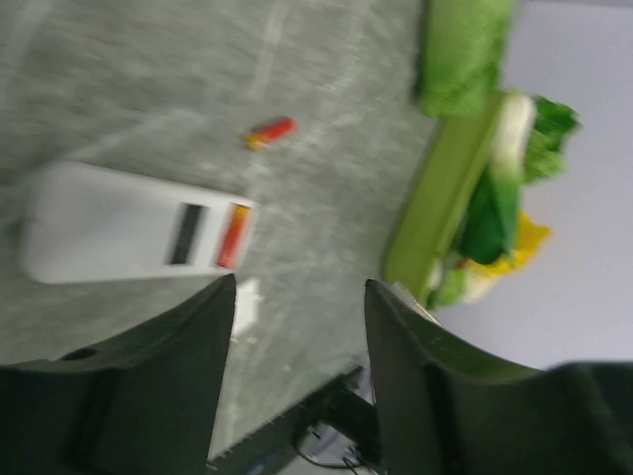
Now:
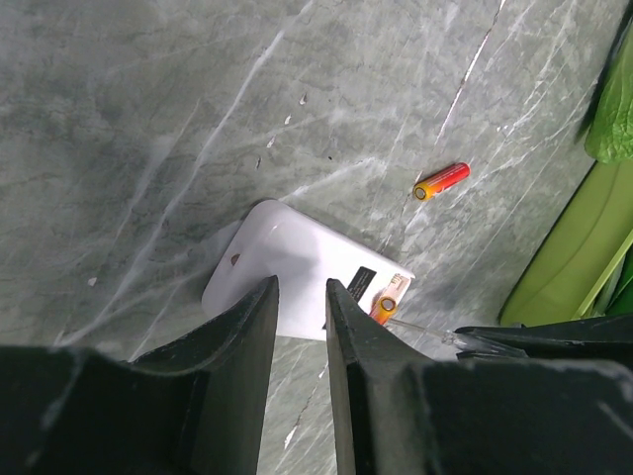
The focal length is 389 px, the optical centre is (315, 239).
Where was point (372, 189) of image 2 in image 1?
[194, 140]
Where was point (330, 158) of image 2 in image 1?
[138, 109]
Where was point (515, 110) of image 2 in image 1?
[332, 70]
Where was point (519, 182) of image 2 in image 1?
[361, 139]
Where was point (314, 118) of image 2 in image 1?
[108, 70]
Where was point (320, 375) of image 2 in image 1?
hidden
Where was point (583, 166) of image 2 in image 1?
[426, 126]
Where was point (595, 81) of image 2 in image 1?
[414, 49]
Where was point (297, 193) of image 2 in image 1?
[109, 141]
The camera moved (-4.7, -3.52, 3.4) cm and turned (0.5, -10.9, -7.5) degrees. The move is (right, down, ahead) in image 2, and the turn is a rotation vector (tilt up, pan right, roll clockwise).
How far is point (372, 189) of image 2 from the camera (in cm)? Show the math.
In image 1: (194, 140)
Lens distortion: small
Without the rotation = (194, 140) rotated by (-0.5, 10.9, 7.5) degrees = (284, 137)
Shift in x = 284 - 372 = -88 px
Pixels from centre = 284 - 315 = -31 px
Depth = (focal length × move right - pixels from centre × move ahead) / shift = (389 × (-4.7) - (-31) × 3.4) / (-88) = (-1828.3 - (-105.4)) / (-88) = -1722.9 / (-88) = 19.6 cm
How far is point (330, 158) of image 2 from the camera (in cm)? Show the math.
In image 1: (138, 109)
Lens distortion: small
Without the rotation = (138, 109) rotated by (-0.5, 10.9, 7.5) degrees = (238, 104)
Shift in x = 238 - 330 = -92 px
Pixels from centre = 238 - 315 = -77 px
Depth = (focal length × move right - pixels from centre × move ahead) / shift = (389 × (-4.7) - (-77) × 3.4) / (-92) = (-1828.3 - (-261.8)) / (-92) = -1566.5 / (-92) = 17.0 cm
